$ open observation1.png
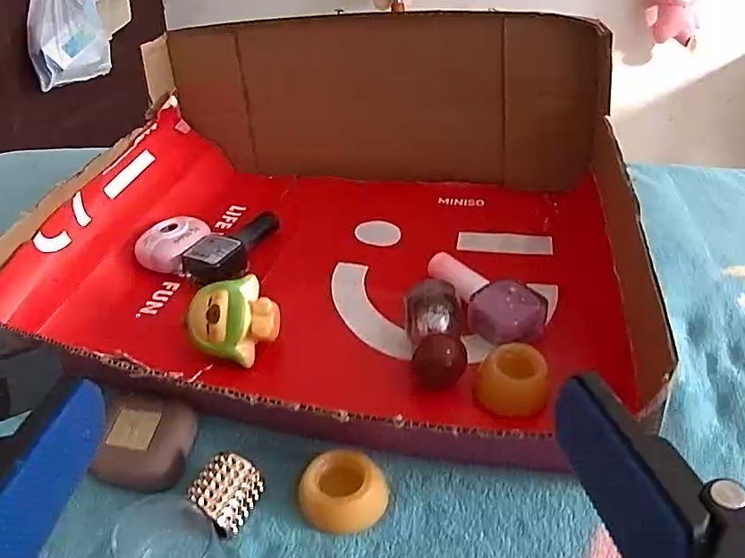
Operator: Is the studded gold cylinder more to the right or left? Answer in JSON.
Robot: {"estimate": "left"}
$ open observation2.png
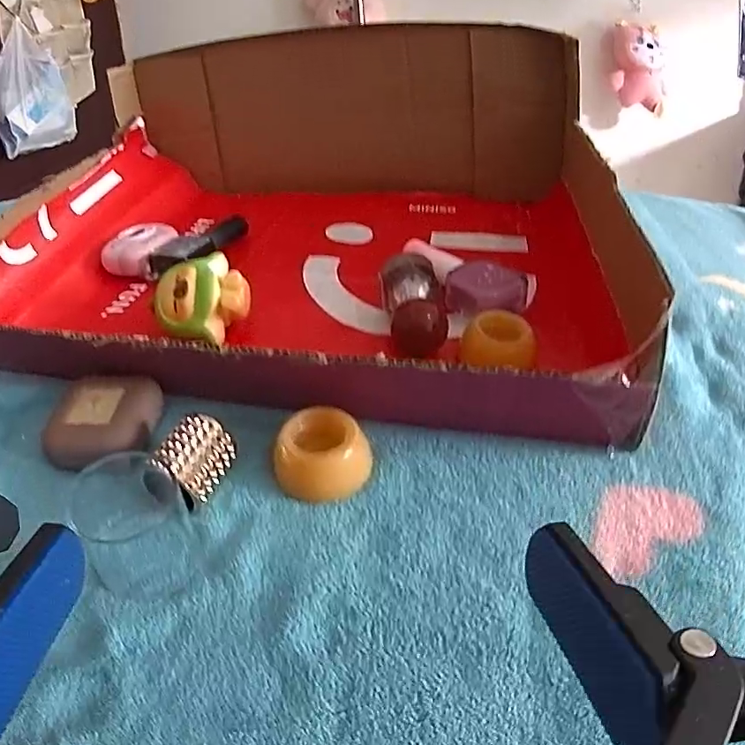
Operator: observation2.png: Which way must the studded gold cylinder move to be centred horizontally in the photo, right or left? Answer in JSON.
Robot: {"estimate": "right"}
